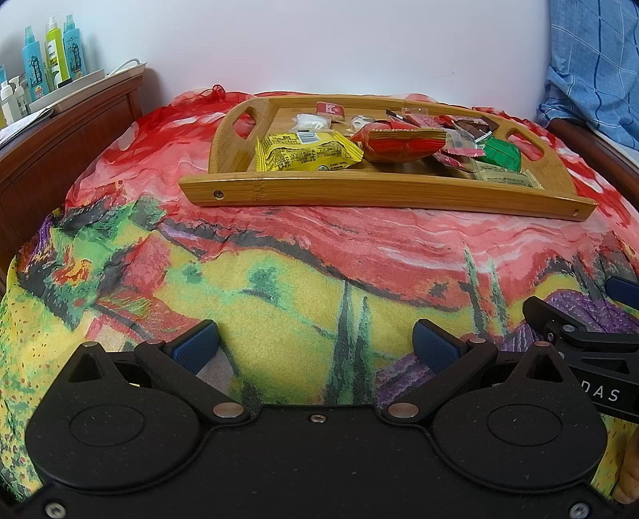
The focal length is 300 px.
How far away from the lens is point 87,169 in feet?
1.156

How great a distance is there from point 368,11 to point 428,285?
0.586 meters

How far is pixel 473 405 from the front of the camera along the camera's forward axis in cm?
5.6

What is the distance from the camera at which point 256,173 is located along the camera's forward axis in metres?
0.204

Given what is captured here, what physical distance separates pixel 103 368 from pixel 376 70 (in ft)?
2.192

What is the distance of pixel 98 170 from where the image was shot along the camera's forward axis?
0.336 m

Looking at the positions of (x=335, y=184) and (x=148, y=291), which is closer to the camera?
(x=148, y=291)

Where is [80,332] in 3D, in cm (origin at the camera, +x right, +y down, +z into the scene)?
(-15.7, 5.4, 14.5)

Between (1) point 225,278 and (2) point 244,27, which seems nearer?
(1) point 225,278

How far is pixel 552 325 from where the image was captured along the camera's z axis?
0.111m

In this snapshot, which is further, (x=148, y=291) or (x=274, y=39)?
(x=274, y=39)

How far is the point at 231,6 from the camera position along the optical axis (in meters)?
0.440

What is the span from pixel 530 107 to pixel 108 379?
2.881 ft

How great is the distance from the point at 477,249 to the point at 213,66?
2.074ft

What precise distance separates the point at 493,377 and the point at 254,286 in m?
0.132

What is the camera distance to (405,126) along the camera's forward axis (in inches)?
8.64

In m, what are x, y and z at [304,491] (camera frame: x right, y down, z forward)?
(-0.002, 0.041, 0.039)

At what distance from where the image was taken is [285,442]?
2.01 inches

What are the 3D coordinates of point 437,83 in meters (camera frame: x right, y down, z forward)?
(0.271, -0.378, 0.554)

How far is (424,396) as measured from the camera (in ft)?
0.210

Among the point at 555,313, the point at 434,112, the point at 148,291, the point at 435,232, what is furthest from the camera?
the point at 434,112

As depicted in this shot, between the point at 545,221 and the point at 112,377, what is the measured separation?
307mm

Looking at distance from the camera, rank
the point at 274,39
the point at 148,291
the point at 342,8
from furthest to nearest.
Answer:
the point at 274,39 > the point at 342,8 > the point at 148,291
